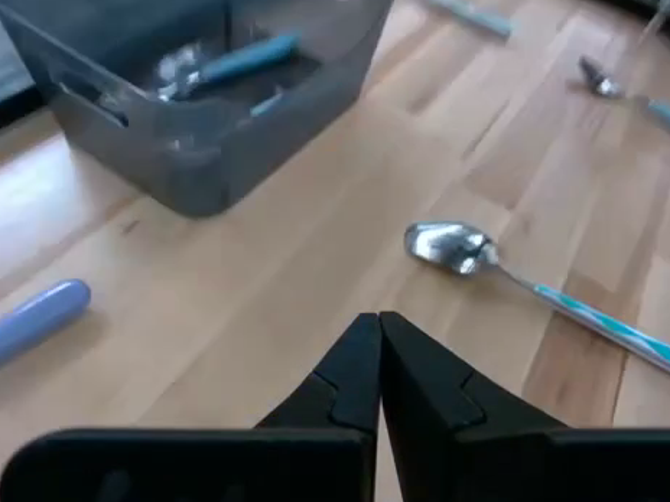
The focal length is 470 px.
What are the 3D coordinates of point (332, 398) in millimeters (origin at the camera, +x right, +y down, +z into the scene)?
(0, 20, 65)

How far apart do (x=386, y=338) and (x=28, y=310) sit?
182 millimetres

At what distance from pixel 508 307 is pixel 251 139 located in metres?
0.163

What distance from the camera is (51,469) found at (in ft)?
0.114

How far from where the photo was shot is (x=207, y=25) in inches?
14.14

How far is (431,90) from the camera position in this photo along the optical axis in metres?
0.366

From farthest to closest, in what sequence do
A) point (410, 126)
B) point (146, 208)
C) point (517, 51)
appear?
1. point (517, 51)
2. point (410, 126)
3. point (146, 208)

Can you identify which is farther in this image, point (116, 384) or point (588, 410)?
point (588, 410)

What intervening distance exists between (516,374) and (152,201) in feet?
0.695

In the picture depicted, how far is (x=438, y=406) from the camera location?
0.064m

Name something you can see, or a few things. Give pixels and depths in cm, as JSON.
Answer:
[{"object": "blue spoon", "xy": [553, 299], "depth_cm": 25.1}]

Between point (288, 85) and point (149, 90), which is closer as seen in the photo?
point (149, 90)

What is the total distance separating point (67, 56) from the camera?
0.204 m

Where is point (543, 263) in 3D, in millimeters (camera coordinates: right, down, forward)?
(123, 7, 275)

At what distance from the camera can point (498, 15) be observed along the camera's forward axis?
46.2cm

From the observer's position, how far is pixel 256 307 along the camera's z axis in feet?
0.753

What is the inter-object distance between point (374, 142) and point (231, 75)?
0.112 metres

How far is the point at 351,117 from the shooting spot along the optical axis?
331mm
